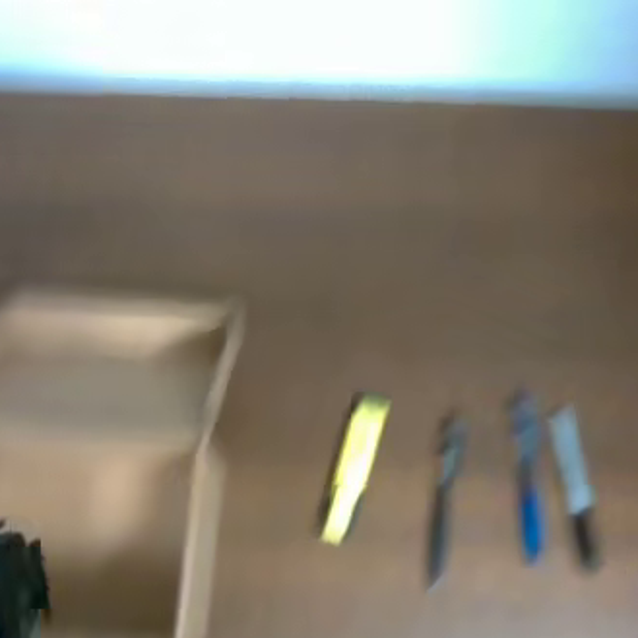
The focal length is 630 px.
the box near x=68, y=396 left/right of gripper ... left
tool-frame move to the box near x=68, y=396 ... left 21.4 cm, down 17.1 cm, forward 34.4 cm
